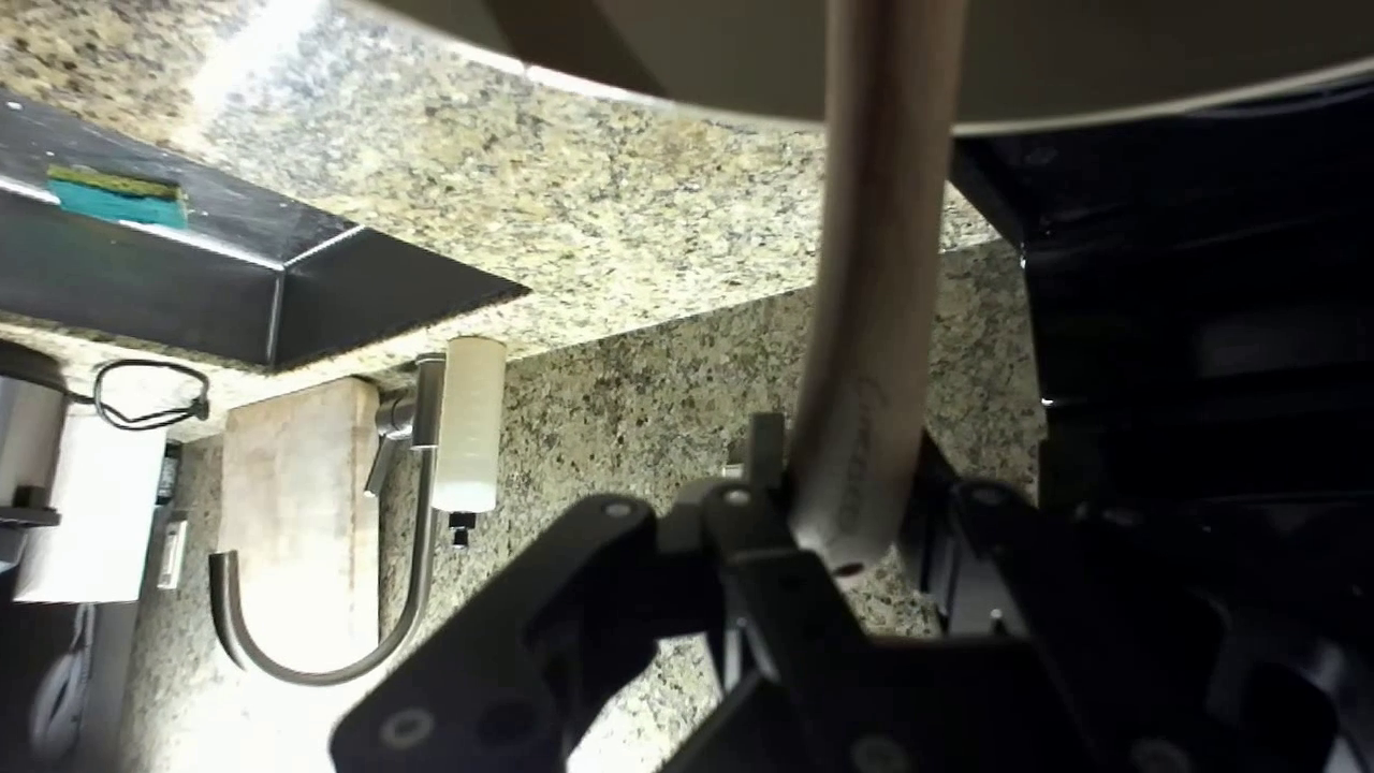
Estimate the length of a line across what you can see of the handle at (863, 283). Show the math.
True span ≈ 2.1 cm
Endpoints: (817, 280), (937, 290)
Apparent span = √((937 - 817)² + (290 - 280)²) = 120 px
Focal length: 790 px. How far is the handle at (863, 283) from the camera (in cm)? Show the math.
Distance = focal length · true span / apparent span = 790 · 2.1 / 120 = 13.8 cm
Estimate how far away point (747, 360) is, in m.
0.700
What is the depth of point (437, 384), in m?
0.866
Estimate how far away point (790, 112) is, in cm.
13.3
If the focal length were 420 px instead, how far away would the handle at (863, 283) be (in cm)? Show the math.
Distance = focal length · true span / apparent span = 420 · 2.1 / 120 = 7.3 cm
